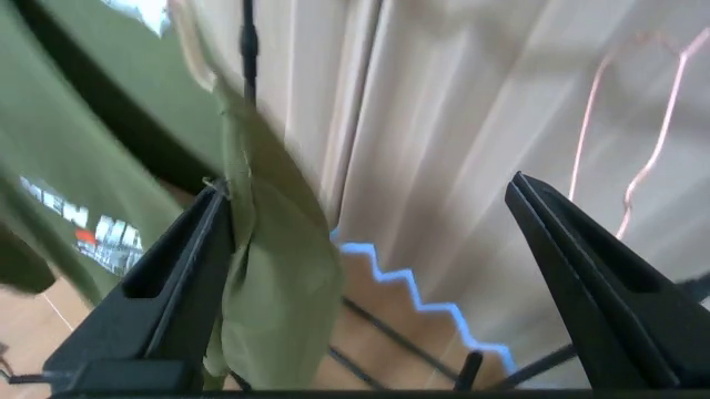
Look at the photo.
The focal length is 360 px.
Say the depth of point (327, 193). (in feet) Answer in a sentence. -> The z-distance from the camera to point (327, 193) is 4.0 feet.
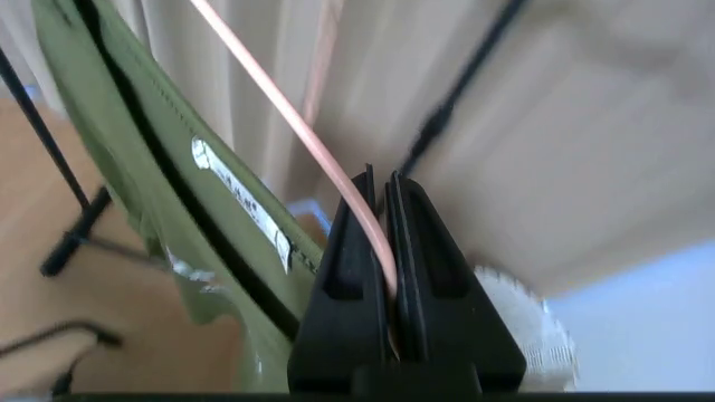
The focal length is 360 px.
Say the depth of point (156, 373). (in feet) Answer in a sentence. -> The z-distance from the camera to point (156, 373) is 3.0 feet.
